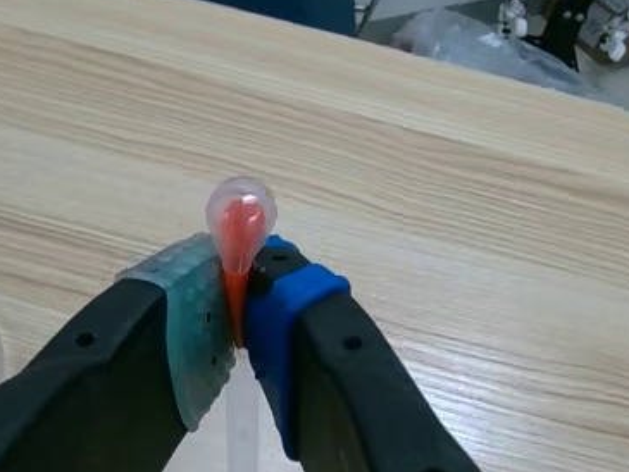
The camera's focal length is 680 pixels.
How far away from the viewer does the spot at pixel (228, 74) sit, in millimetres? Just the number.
395
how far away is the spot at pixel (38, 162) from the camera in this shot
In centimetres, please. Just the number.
32.9
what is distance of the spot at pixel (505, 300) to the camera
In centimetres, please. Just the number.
32.4
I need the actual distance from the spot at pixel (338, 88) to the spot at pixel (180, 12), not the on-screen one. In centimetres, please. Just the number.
11.4
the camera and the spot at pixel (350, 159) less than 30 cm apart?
no
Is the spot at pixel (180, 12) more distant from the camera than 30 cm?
yes
